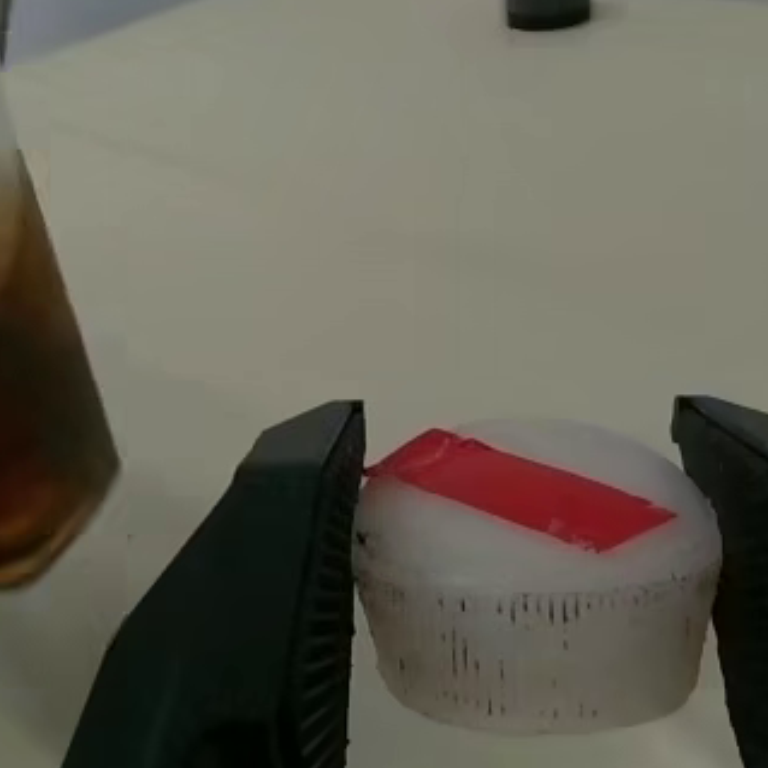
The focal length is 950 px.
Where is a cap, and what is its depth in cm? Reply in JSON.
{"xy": [535, 581], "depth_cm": 7.7}
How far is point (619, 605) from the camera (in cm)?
7.7
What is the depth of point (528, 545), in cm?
8.0
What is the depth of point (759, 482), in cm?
8.0
